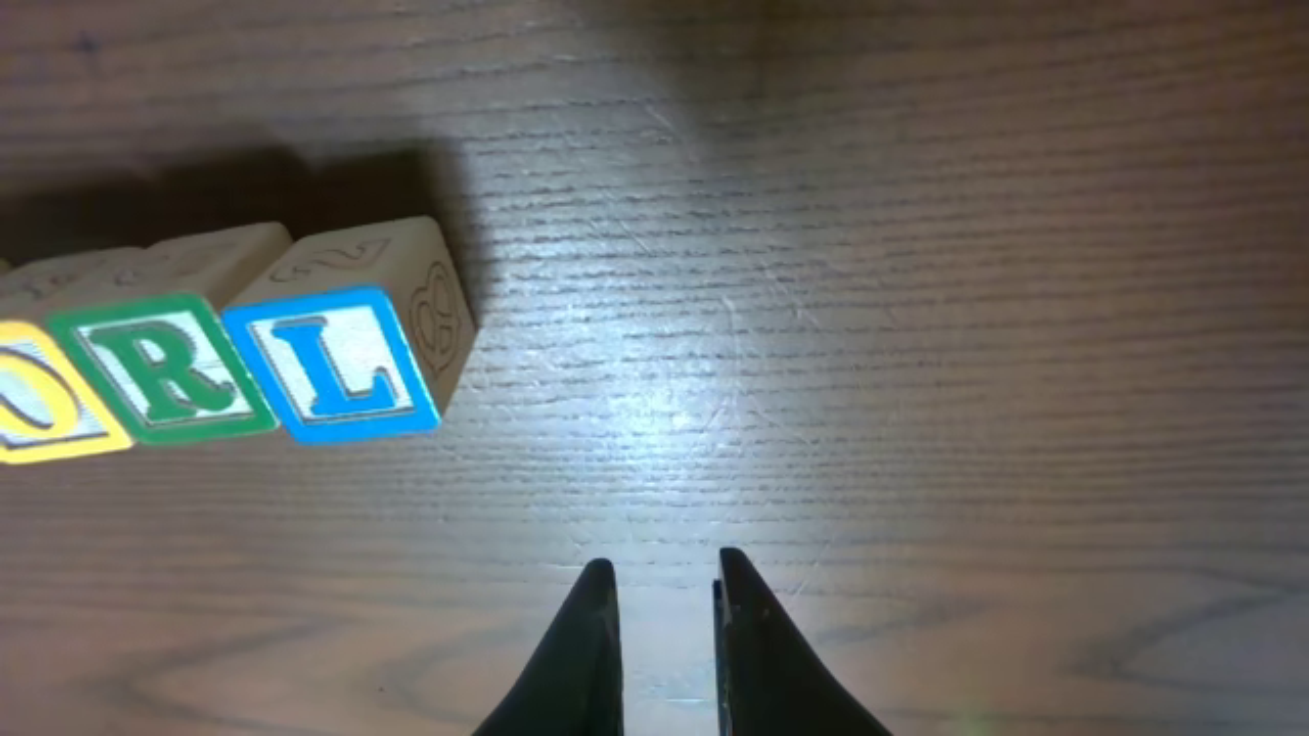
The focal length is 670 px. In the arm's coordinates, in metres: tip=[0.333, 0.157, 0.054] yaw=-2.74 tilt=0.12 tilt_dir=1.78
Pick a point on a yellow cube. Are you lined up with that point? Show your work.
Yellow cube: pixel (31, 409)
Spot straight below the gripper: (656, 368)
Offset right in the picture: about -0.115 m
Offset up in the picture: about 0.009 m, after correcting for the viewing angle (in raw pixels, the point is below the landing spot)
Picture right, in the arm's axes = (cos(yaw), sin(yaw)) = (cos(-2.74), sin(-2.74)) = (-0.920, -0.391)
Picture up, in the arm's axes = (-sin(yaw), cos(yaw)) = (0.391, -0.920)
Move = offset right * picture right + offset up * picture up = -0.115 * (-0.920, -0.391) + 0.009 * (0.391, -0.920) = (0.109, 0.037) m
Target = tip + move = (0.333, 0.157) + (0.109, 0.037) = (0.442, 0.194) m
Length of the move = sqrt(0.109^2 + 0.037^2) = 0.115 m
Lined up (within 0.02 m)? 0.115 >= 0.02, so no
